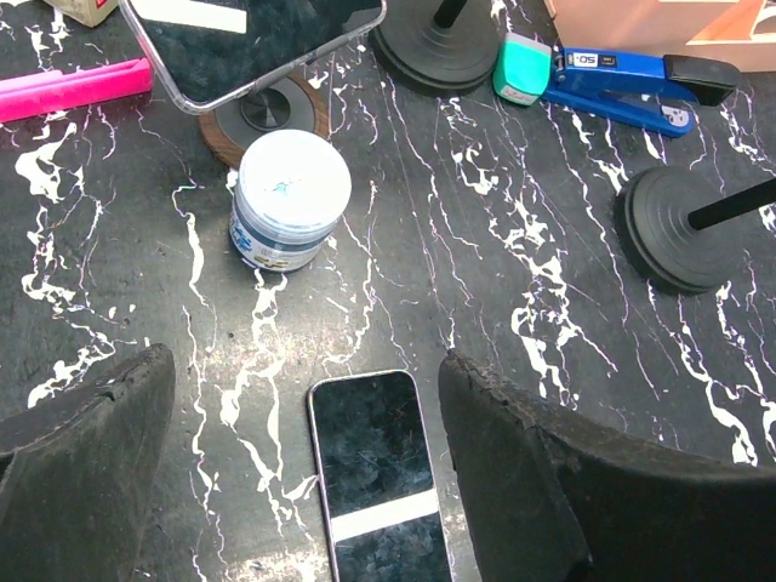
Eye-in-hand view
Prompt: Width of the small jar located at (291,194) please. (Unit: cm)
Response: 6.0 cm

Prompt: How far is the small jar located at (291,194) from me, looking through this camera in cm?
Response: 28.9 cm

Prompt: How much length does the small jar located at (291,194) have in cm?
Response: 8.7 cm

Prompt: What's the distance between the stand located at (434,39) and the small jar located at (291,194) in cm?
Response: 22.5 cm

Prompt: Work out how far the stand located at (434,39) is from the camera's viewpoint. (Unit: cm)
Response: 41.7 cm

